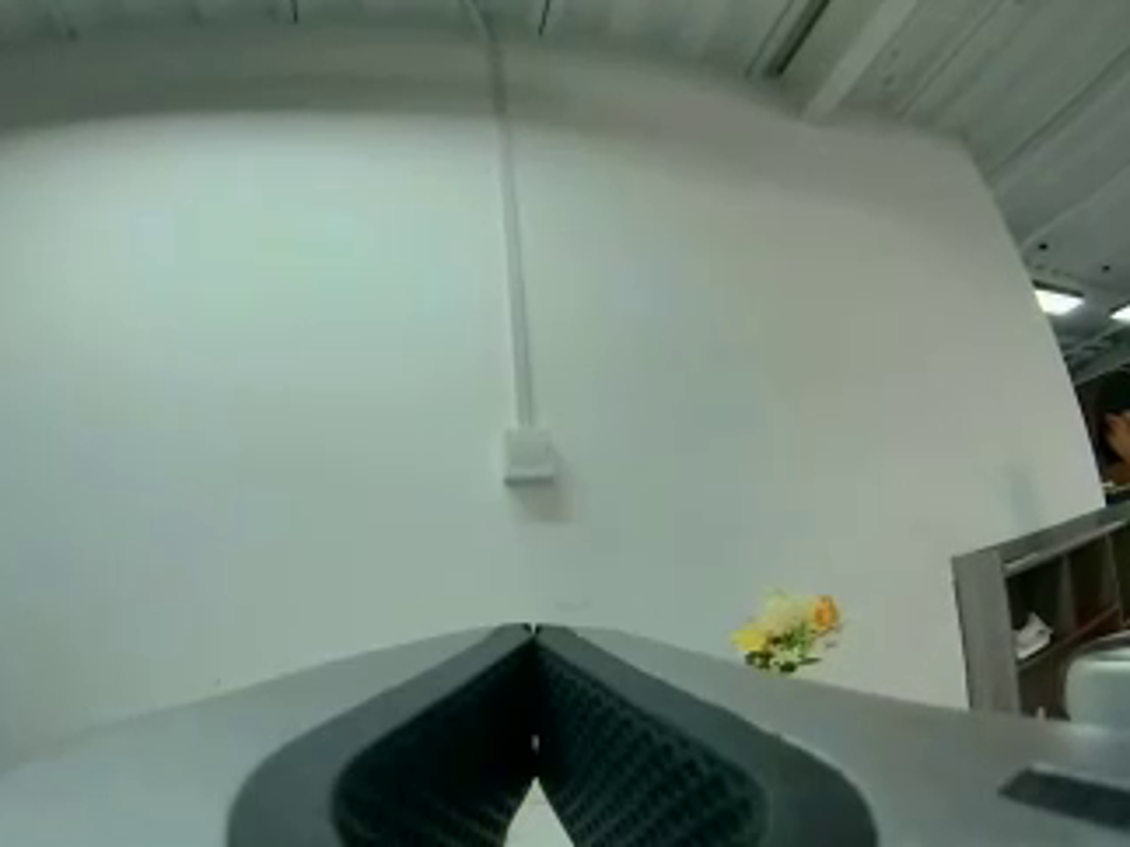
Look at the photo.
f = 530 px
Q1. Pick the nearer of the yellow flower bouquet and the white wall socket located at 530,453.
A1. The yellow flower bouquet

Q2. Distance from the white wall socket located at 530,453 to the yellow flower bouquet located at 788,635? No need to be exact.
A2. Roughly 493 millimeters

